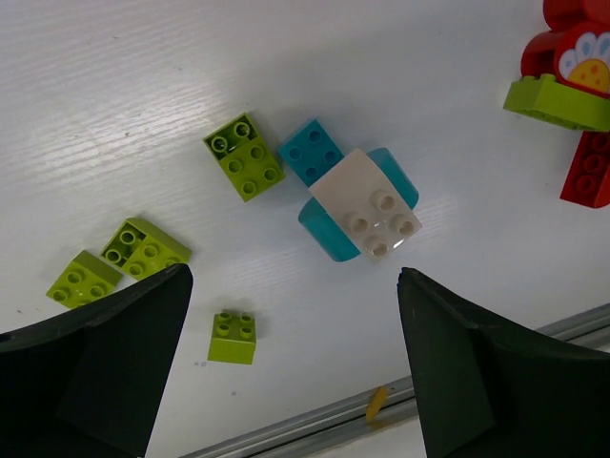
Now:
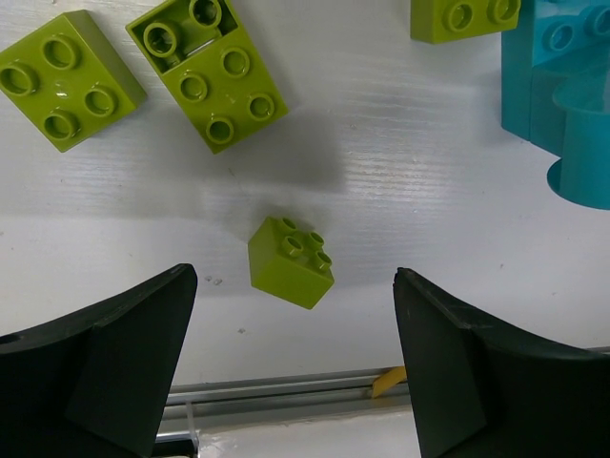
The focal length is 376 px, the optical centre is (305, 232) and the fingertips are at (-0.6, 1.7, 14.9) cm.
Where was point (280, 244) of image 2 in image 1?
[215, 330]
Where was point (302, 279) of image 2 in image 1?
[236, 347]
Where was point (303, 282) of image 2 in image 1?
[238, 349]
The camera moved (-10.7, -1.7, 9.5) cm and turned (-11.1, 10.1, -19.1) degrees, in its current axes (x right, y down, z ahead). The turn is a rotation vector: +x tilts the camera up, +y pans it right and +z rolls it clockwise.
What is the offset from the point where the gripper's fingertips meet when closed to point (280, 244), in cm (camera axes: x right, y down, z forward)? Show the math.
In image 1: (215, 330)
Lens distortion: small
Without the rotation = (215, 330) rotated by (11.1, -10.1, 19.1) degrees = (128, 213)
Shift in x = 128 − 280 = -152 px
Pixels from centre = 128 − 305 = -177 px
Depth = (focal length × move right − pixels from centre × move ahead) / shift = (376 × (-10.7) − (-177) × 9.5) / (-152) = (-4023.2 − (-1681.5)) / (-152) = -2341.7 / (-152) = 15.4 cm
Right of the camera = (x − centre x) × depth / focal length = (280 − 305) × 15.4 / 376 = -1.0 cm
Down from the camera = (y − centre y) × depth / focal length = (244 − 232) × 15.4 / 376 = 0.5 cm
From the fingertips = (right, down, depth) − fingertips = (-1.0, 0.5, 15.4) − (-0.6, 1.7, 14.9) = (-0.4, -1.2, 0.5) cm
Between the fingers? maybe
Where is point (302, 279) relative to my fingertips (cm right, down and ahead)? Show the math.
In image 1: (236, 347)
Lens distortion: small
Without the rotation = (236, 347) rotated by (11.1, -10.1, 19.1) degrees = (146, 236)
Shift in x = 146 − 302 = -156 px
Pixels from centre = 146 − 305 = -159 px
Depth = (focal length × move right − pixels from centre × move ahead) / shift = (376 × (-10.7) − (-159) × 9.5) / (-156) = (-4023.2 − (-1510.5)) / (-156) = -2512.7 / (-156) = 16.1 cm
Right of the camera = (x − centre x) × depth / focal length = (302 − 305) × 16.1 / 376 = -0.1 cm
Down from the camera = (y − centre y) × depth / focal length = (279 − 232) × 16.1 / 376 = 2.0 cm
From the fingertips = (right, down, depth) − fingertips = (-0.1, 2.0, 16.1) − (-0.6, 1.7, 14.9) = (0.5, 0.3, 1.2) cm
Between the fingers? maybe
